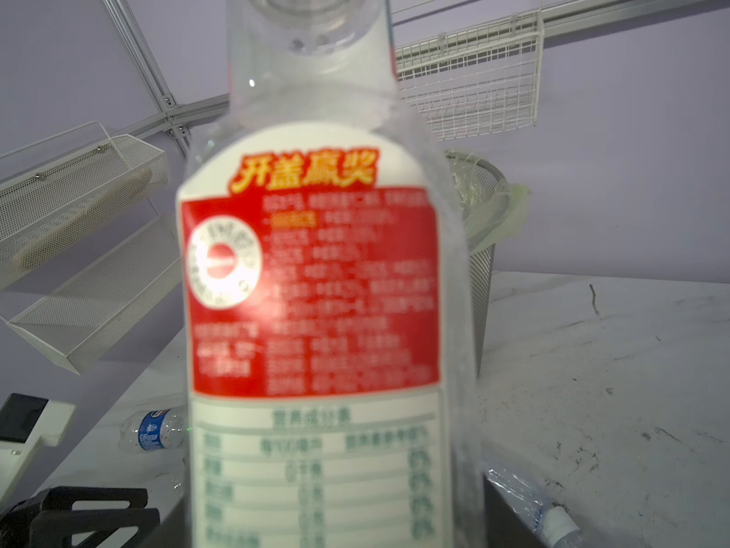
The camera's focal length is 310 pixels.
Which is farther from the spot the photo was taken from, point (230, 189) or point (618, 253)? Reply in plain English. Point (618, 253) is more distant.
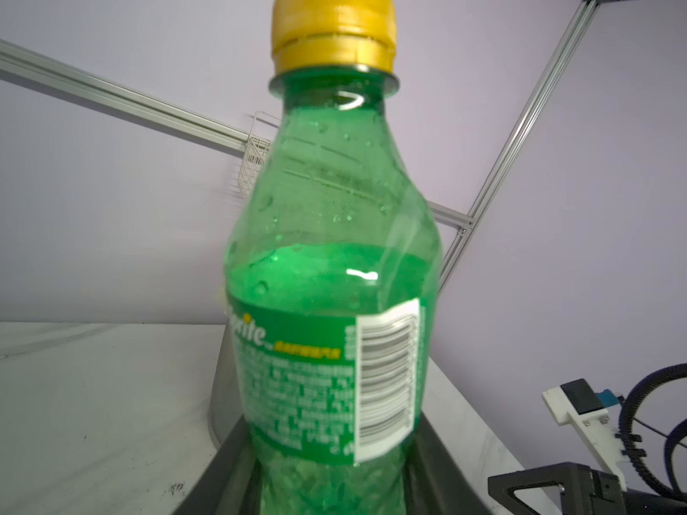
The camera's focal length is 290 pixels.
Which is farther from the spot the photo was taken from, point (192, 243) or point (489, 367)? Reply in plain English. Point (489, 367) is more distant.
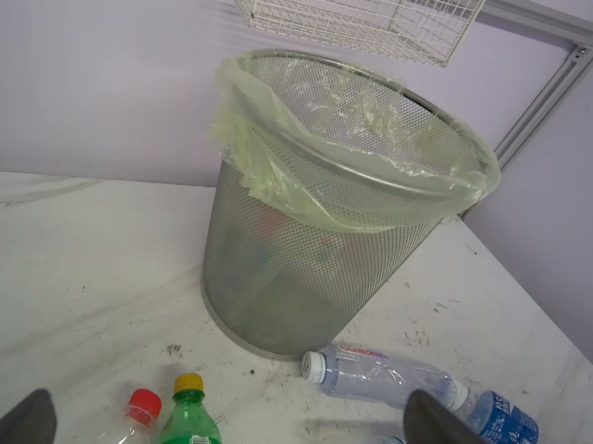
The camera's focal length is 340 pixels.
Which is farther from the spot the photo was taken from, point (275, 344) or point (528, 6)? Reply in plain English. Point (528, 6) is more distant.
